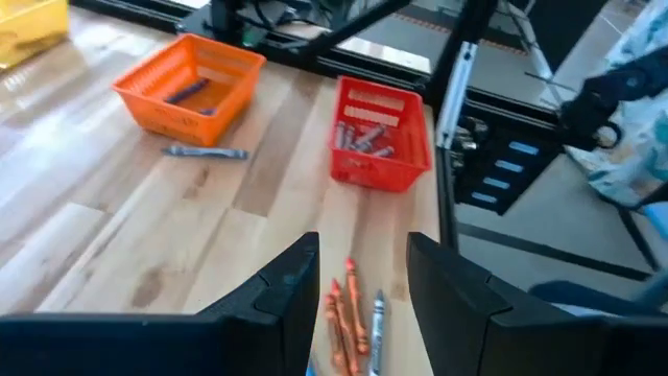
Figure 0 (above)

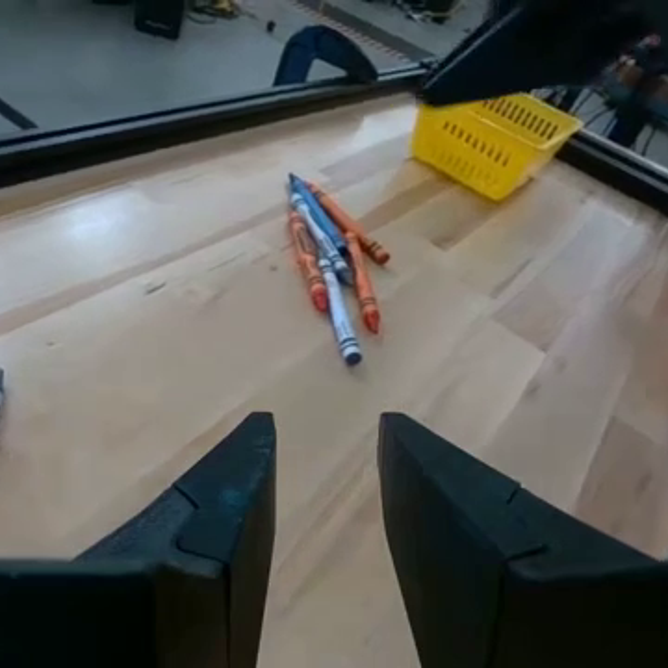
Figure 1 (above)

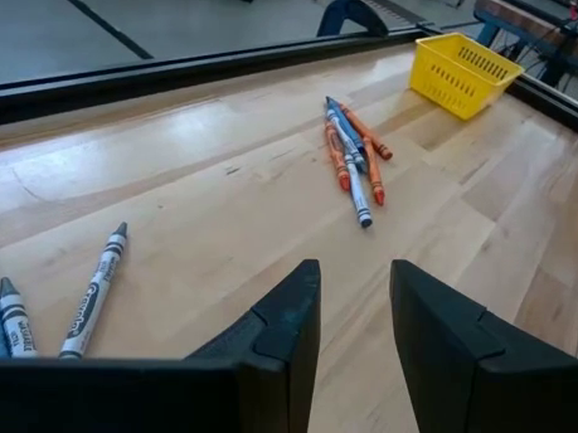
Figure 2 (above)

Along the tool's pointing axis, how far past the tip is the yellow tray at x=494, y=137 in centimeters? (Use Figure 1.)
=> approx. 40.0 cm
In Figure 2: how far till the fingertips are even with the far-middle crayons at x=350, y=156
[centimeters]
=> approx. 24.4 cm
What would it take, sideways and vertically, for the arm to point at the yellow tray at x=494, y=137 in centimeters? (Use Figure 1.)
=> 15.8 cm to the right; 4.3 cm up
